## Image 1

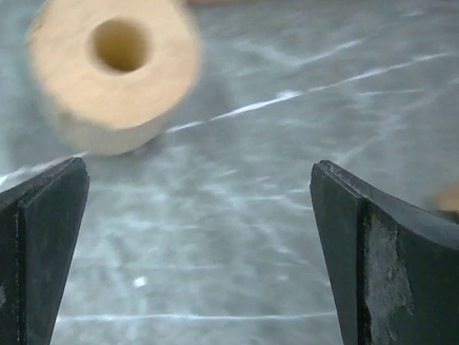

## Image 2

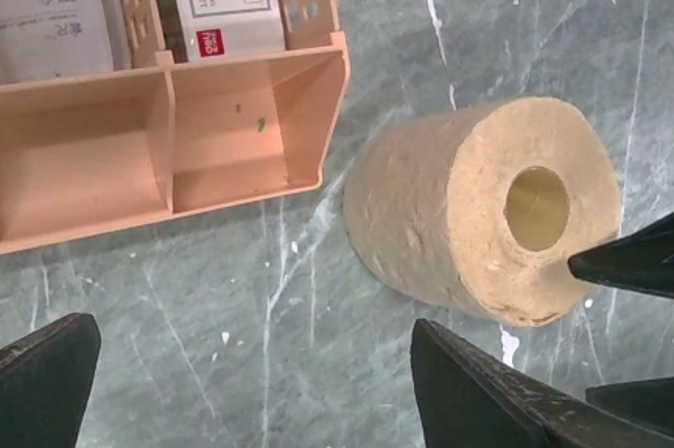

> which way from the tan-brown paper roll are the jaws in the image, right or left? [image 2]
left
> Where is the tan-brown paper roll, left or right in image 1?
left
